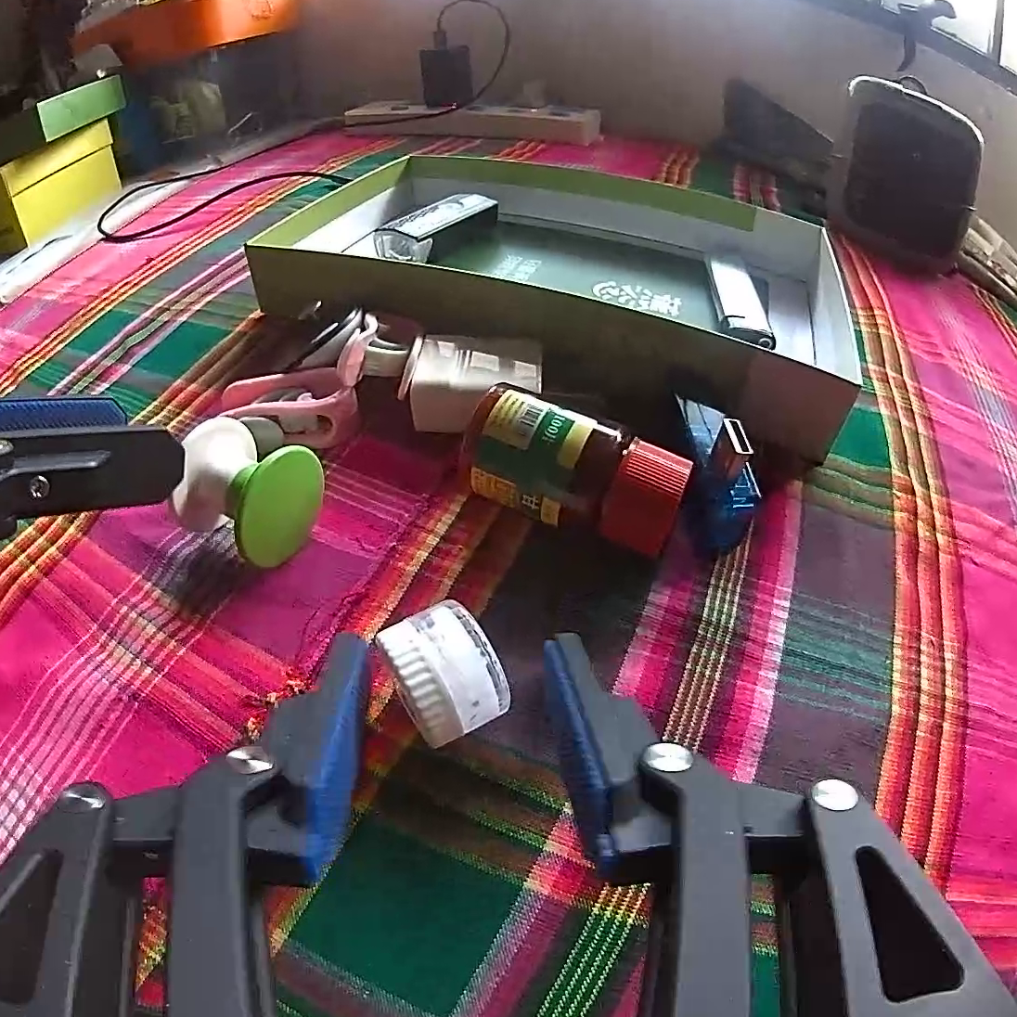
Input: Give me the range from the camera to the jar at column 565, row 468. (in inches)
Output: 5.3
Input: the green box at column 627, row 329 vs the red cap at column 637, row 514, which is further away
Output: green box
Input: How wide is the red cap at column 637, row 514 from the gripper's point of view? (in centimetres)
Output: 1.7
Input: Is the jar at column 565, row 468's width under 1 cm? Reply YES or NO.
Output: NO
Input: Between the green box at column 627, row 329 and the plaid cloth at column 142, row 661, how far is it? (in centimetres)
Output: 17.1
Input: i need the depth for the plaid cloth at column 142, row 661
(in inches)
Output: 5.2
